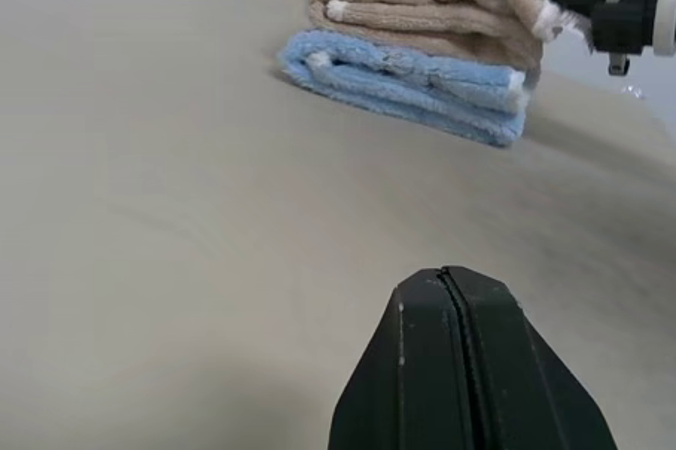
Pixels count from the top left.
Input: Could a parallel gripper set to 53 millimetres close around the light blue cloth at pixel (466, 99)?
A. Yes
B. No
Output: A. Yes
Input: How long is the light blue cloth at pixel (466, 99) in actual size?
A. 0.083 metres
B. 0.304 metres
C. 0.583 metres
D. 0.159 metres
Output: D. 0.159 metres
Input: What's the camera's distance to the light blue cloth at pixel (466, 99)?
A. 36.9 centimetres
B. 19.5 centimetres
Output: A. 36.9 centimetres
